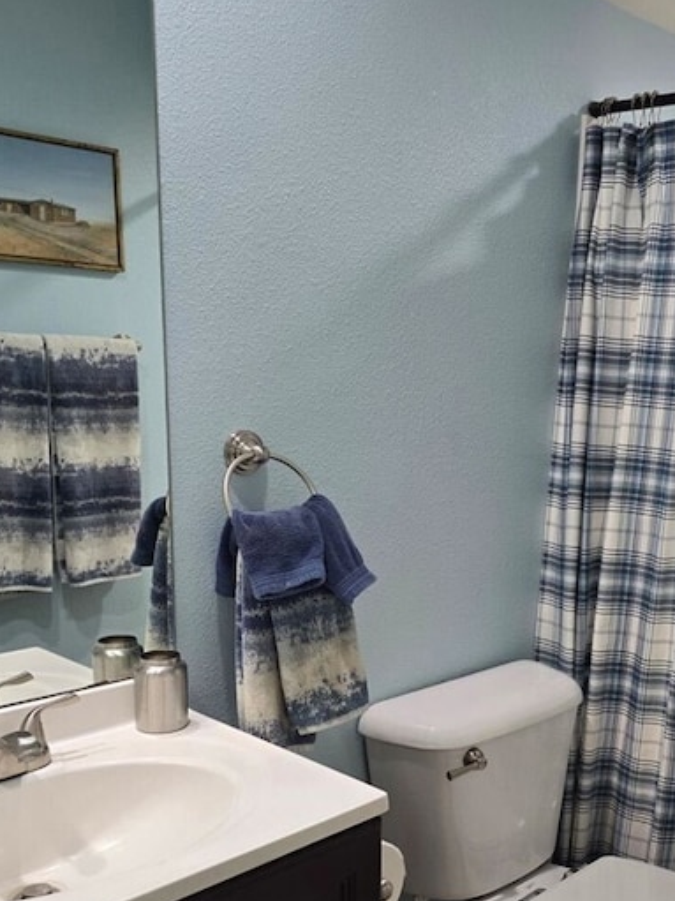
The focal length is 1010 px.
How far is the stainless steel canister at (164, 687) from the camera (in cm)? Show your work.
Edges: (159, 650), (161, 735)
Physical size: about 12.3 cm
Apparent size = sqrt((161 - 159)^2 + (735 - 650)^2) = 85 px
Depth = focal length * physical size / apparent size = 1010 * 12.3 / 85 = 146.2 cm
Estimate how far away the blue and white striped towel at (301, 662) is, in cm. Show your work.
Edges: (242, 553), (243, 730)
Physical size: about 27.8 cm
Apparent size = sqrt((243 - 242)^2 + (730 - 553)^2) = 177 px
Depth = focal length * physical size / apparent size = 1010 * 27.8 / 177 = 158.6 cm
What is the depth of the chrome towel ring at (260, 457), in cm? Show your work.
Edges: (222, 494), (319, 494)
Physical size: about 15.2 cm
Apparent size = 319 - 222 = 97 px
Depth = focal length * physical size / apparent size = 1010 * 15.2 / 97 = 158.3 cm
